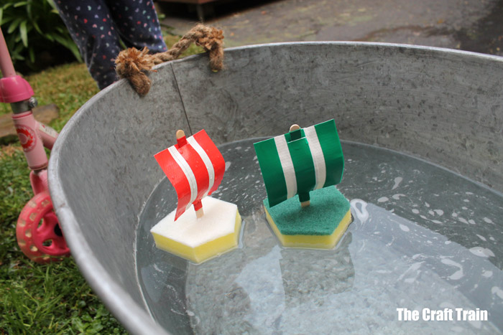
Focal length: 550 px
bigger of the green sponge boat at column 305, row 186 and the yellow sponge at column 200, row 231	green sponge boat
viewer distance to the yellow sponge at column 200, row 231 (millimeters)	578
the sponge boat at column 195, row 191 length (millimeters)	130
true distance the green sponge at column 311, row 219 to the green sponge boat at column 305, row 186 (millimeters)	37
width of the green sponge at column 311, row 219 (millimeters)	58
